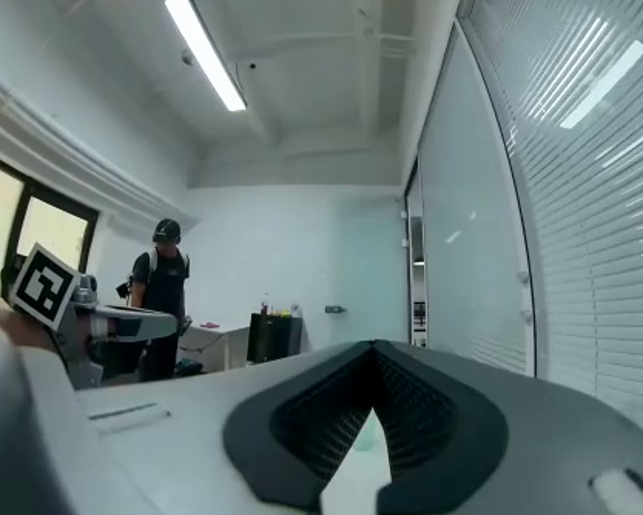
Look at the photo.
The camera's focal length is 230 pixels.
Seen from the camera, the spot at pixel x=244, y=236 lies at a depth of 304 centimeters.
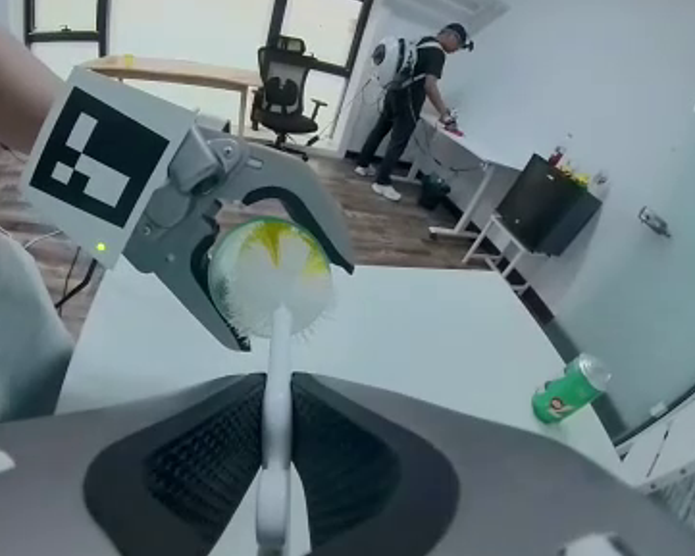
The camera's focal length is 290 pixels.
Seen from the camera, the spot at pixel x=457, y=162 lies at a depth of 268 centimeters.
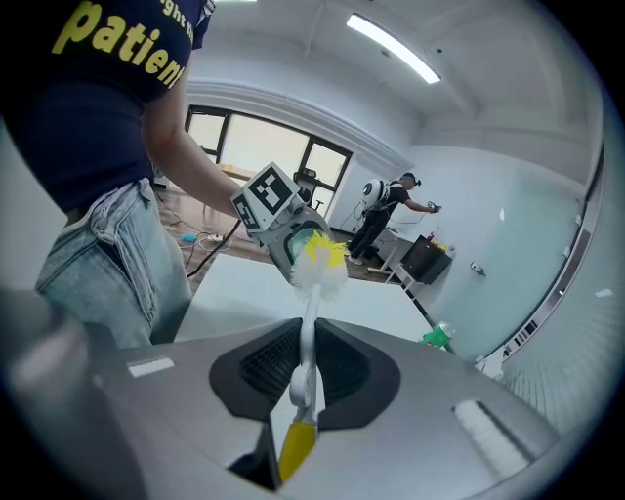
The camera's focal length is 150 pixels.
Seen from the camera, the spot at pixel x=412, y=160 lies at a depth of 245 centimeters.
